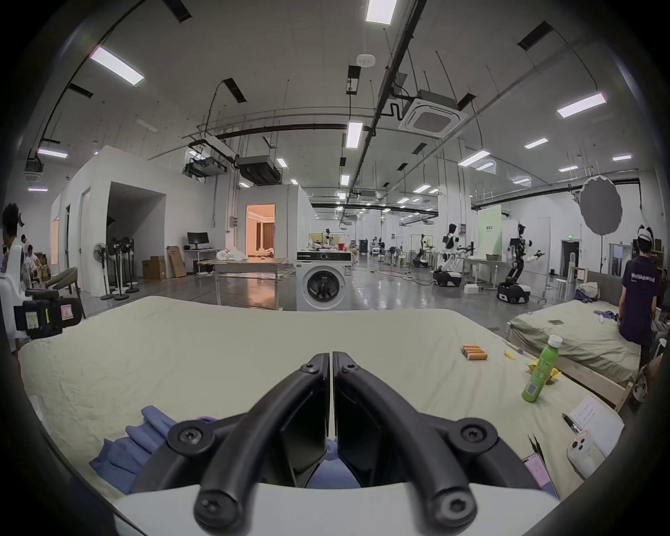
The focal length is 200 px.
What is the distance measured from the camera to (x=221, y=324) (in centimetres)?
76.1

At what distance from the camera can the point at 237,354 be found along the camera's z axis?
1.808ft

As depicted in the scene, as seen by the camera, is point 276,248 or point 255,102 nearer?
point 255,102

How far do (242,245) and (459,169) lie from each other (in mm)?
8524

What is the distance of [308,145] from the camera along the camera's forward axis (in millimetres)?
7173

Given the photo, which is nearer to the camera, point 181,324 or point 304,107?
point 181,324

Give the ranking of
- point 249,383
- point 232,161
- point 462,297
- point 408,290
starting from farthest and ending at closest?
point 232,161 > point 408,290 > point 462,297 > point 249,383

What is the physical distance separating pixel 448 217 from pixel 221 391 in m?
7.390

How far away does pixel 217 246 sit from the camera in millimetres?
5963

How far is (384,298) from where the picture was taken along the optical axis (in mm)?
3477

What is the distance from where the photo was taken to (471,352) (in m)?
0.529

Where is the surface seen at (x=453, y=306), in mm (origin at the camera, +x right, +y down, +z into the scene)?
(1946, 632, 2860)

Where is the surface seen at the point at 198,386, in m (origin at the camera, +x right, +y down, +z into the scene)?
(-0.347, 0.299, 0.366)

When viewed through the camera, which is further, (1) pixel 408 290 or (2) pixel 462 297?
(1) pixel 408 290

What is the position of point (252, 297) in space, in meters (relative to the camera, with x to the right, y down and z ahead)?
(-1.453, 0.502, 3.264)

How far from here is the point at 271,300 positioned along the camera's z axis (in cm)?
315.3

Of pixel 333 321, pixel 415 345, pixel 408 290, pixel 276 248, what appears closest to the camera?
pixel 415 345

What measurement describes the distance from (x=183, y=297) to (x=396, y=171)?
1000.0 cm

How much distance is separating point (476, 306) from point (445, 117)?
3.332m

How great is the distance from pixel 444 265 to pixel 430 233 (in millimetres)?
3957

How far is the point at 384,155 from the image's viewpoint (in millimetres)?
7821

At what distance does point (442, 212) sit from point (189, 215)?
28.073 ft

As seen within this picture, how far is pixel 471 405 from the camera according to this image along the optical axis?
1.038ft
